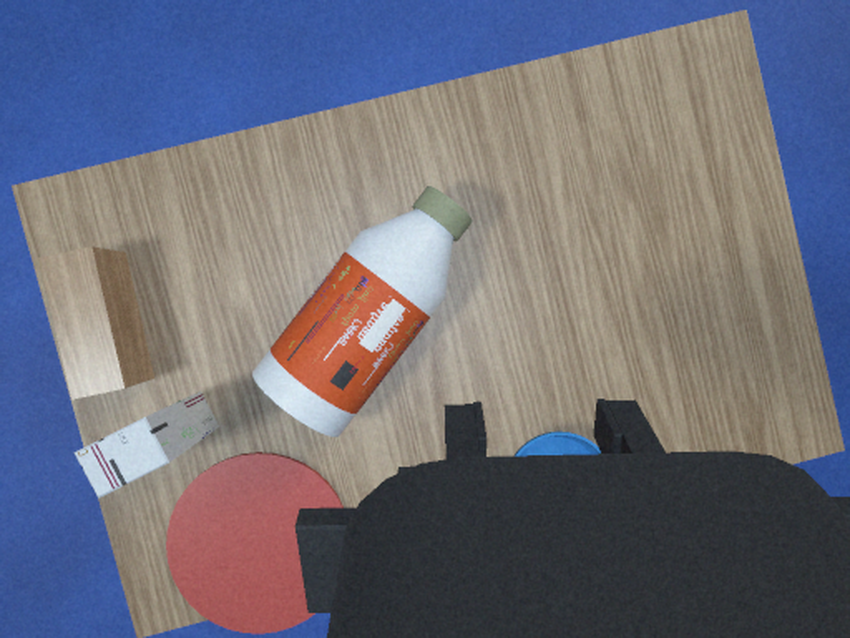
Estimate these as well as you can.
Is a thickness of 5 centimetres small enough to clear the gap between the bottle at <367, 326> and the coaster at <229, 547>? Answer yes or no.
No.

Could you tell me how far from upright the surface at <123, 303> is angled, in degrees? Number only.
0

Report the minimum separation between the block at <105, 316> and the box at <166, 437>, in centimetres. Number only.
2

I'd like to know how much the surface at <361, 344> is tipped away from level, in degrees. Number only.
17

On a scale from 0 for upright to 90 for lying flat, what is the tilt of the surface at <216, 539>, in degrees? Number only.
90

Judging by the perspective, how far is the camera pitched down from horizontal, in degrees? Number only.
87

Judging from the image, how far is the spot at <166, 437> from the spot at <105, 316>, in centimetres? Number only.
7

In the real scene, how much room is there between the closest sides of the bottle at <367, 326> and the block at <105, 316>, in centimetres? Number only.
6

